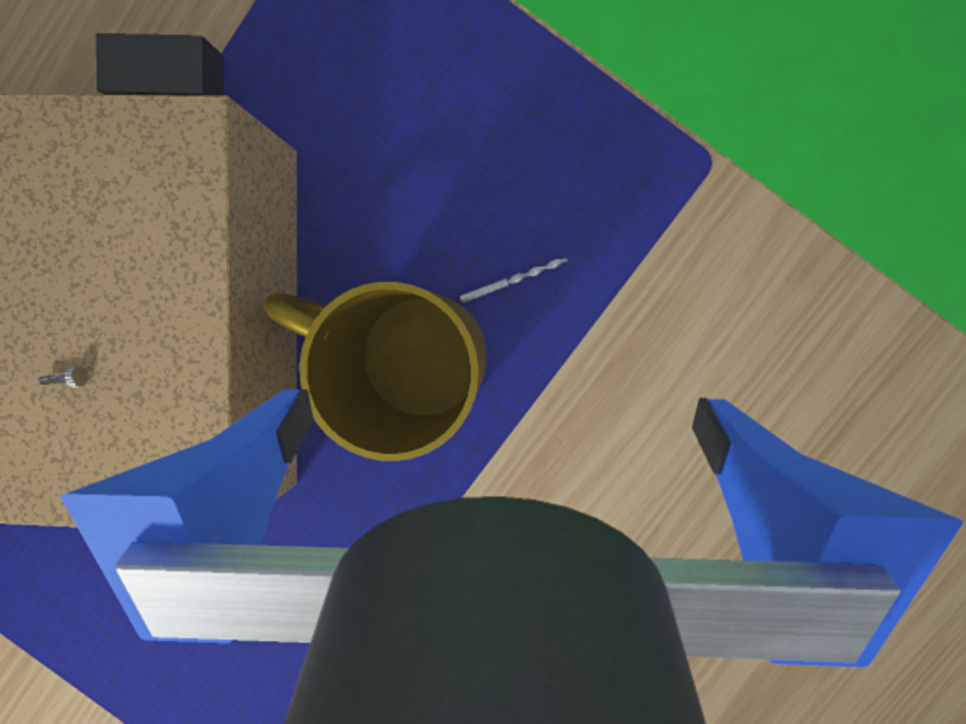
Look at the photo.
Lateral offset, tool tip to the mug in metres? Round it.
left by 0.07 m

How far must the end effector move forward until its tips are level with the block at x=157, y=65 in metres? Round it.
around 0.20 m

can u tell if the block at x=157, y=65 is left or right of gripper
left

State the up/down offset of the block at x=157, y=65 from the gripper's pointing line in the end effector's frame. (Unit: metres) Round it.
up by 0.08 m

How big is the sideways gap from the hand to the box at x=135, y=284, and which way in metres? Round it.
left by 0.17 m

